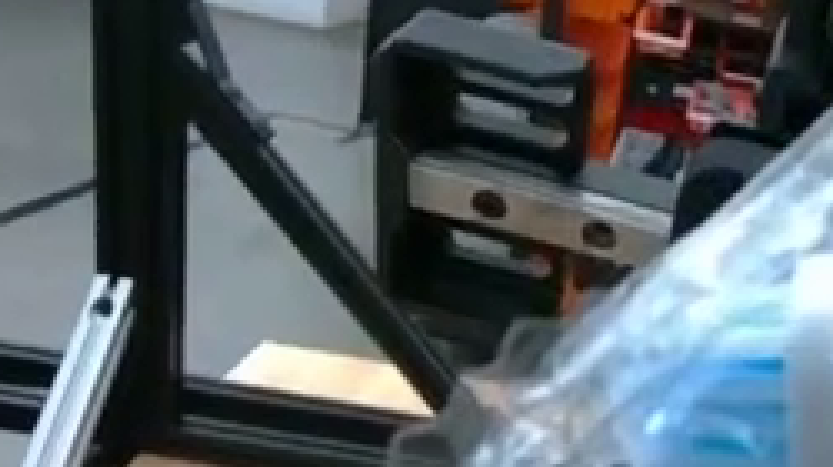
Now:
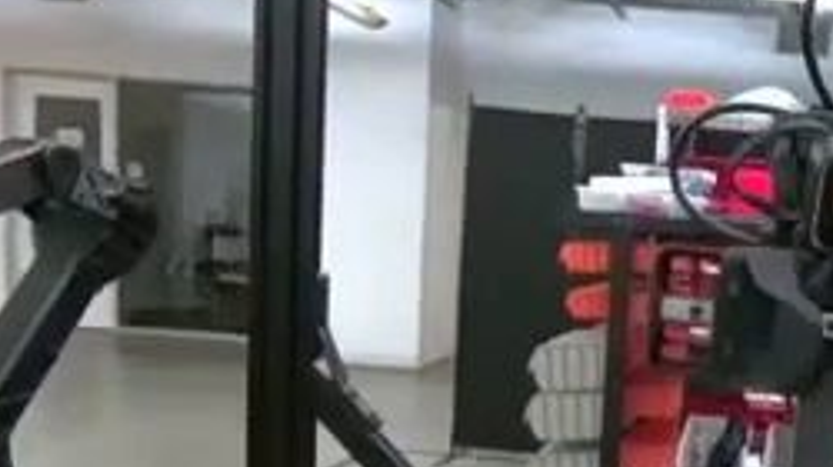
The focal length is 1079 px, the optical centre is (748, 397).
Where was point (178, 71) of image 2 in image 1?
out of view
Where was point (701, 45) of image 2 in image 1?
out of view
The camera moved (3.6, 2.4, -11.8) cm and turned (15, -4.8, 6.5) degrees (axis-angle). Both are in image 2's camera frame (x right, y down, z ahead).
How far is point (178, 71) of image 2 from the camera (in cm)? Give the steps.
Same point in image 1: out of view, so can't triangulate
Depth ≈ 496.9 cm
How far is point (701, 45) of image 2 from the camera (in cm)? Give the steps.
Same point in image 1: out of view, so can't triangulate
Depth ≈ 501.6 cm
